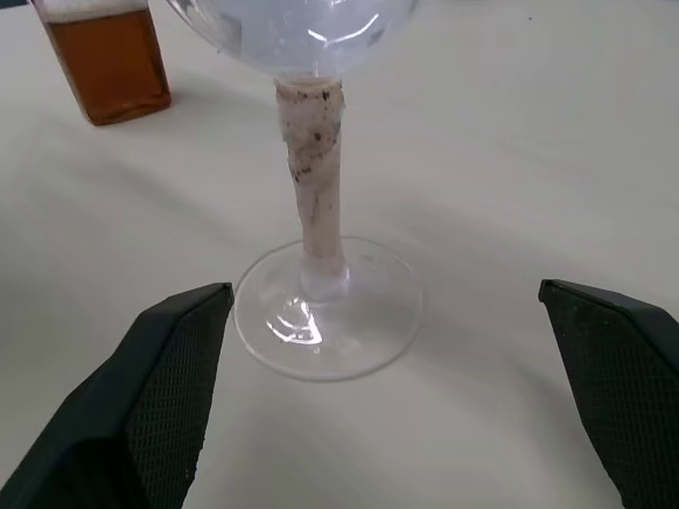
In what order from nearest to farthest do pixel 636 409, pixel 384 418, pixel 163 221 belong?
pixel 636 409 < pixel 384 418 < pixel 163 221

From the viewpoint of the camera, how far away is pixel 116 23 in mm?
256

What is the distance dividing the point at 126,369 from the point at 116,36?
0.260 m

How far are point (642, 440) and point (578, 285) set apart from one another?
35mm

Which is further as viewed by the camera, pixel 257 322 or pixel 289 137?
pixel 257 322

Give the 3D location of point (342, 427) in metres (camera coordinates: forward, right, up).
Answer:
(0.133, 0.001, -0.050)

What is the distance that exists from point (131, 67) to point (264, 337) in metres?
0.205

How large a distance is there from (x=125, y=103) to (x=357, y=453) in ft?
0.835

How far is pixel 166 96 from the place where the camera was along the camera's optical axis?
0.976 ft

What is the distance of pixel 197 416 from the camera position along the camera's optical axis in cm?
7.9

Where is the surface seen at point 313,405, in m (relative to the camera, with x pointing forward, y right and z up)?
(0.140, -0.008, -0.046)

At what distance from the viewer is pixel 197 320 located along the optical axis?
81 mm

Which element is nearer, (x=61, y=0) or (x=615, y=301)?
(x=615, y=301)

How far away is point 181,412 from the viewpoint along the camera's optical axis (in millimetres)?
71

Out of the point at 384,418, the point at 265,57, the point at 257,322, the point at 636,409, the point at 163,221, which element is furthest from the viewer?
the point at 163,221

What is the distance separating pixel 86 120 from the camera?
0.993 feet

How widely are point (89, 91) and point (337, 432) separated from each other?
0.813 ft

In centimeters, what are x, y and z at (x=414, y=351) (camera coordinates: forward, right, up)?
(15.4, 2.5, -3.3)

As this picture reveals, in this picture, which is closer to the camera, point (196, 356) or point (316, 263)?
point (196, 356)

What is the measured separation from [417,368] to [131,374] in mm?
104

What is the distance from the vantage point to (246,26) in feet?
0.300

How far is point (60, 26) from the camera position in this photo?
244 mm

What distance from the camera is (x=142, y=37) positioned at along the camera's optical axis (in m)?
0.268
